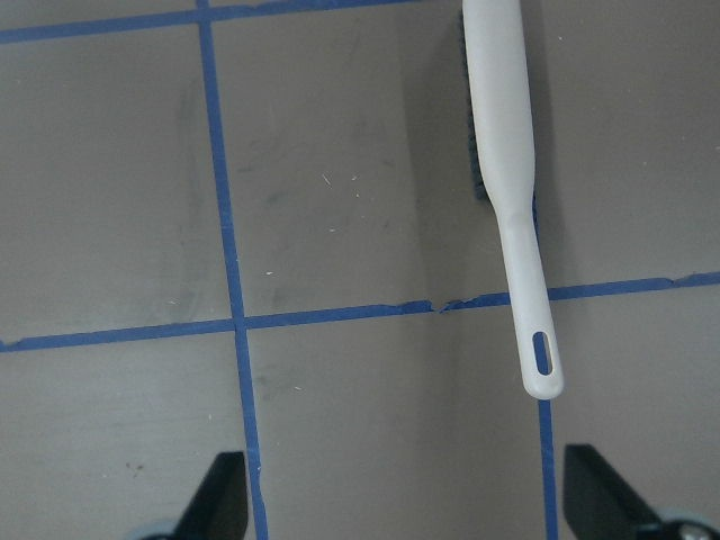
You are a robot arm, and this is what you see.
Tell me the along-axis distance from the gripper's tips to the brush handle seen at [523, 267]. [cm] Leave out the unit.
19.2

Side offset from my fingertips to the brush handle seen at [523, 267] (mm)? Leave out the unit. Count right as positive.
+93

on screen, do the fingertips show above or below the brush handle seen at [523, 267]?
below

